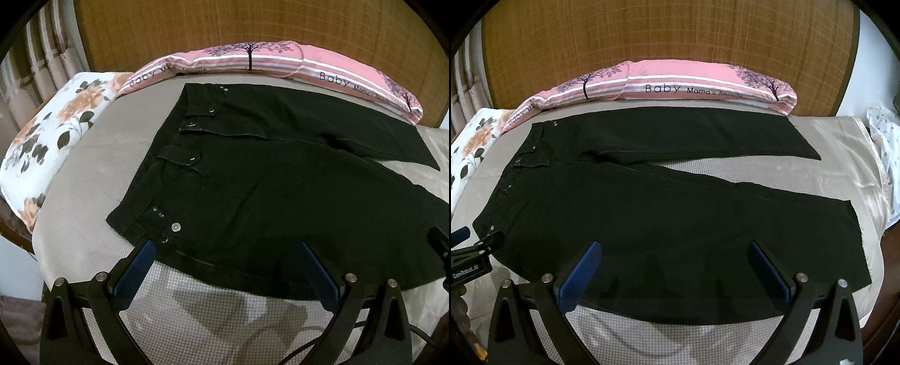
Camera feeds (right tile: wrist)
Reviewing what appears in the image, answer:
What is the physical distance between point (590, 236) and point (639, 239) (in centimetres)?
6.3

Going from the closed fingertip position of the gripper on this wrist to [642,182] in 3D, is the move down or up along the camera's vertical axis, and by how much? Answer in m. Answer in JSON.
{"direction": "up", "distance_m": 0.048}

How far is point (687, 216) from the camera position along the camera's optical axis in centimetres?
21.3

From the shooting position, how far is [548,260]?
0.162m

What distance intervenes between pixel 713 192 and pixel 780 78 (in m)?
0.602

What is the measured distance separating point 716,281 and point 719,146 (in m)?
0.230

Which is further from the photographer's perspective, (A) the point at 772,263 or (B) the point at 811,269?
(B) the point at 811,269

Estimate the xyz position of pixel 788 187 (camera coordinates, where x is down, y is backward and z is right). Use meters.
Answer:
(-0.005, -0.255, 0.198)

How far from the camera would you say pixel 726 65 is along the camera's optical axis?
43.1cm

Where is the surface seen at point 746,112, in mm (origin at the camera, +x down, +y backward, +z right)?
(-211, -405, 194)

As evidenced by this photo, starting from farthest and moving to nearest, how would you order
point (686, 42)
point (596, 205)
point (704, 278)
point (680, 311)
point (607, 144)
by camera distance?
point (686, 42), point (607, 144), point (596, 205), point (704, 278), point (680, 311)

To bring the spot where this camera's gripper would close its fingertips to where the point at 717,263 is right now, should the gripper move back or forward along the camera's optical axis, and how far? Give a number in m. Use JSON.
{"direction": "forward", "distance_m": 0.048}

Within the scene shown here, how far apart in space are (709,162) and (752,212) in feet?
0.363

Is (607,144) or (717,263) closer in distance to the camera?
(717,263)

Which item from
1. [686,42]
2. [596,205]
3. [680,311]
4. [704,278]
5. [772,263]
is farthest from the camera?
[686,42]

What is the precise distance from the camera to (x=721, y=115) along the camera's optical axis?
0.381m

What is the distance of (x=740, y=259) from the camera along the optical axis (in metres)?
0.179

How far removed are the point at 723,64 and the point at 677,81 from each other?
192 millimetres

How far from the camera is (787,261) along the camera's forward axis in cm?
17.3

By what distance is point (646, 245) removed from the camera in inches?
7.44

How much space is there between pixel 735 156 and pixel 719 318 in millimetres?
257

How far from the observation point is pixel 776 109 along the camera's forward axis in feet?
1.464

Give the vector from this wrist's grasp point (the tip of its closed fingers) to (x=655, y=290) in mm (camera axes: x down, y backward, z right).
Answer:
(66, -29, -21)

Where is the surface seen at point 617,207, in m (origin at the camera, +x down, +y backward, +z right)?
(0.022, -0.215, -0.074)

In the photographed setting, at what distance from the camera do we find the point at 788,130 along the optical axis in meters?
0.372

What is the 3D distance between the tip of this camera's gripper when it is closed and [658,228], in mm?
76

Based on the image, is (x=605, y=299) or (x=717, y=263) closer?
(x=605, y=299)
